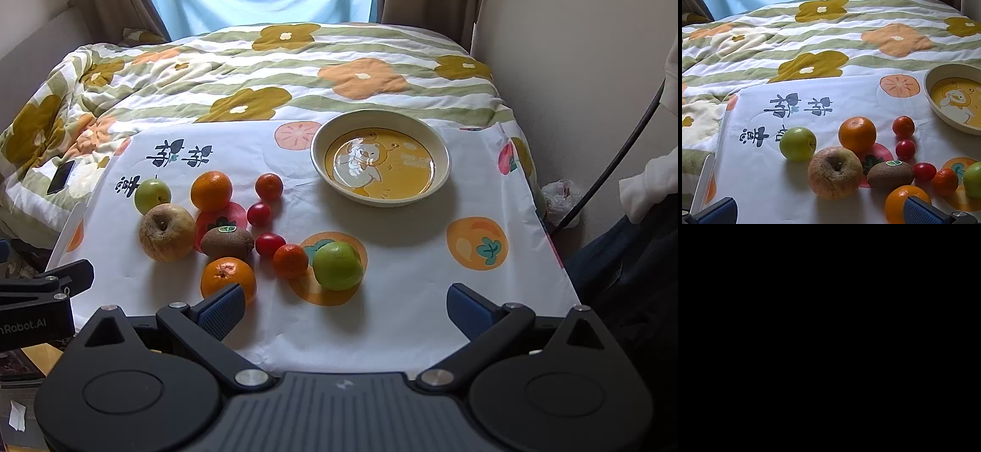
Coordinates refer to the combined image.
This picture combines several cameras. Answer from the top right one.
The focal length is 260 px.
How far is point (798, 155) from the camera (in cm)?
38.0
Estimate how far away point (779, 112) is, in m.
0.487
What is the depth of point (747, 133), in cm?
46.0
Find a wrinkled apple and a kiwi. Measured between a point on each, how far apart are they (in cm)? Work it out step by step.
Wrinkled apple: at (834, 173), depth: about 32.1 cm
Kiwi: at (890, 174), depth: about 33.3 cm
Offset in the image plane: about 7.5 cm
Depth offset = 33.3 - 32.1 = 1.2 cm
Distance = sqrt(offset in the image plane^2 + depth offset^2) = sqrt(7.5^2 + 1.2^2) = 7.6 cm
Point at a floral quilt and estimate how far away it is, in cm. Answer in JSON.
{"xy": [790, 46], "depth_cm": 103.4}
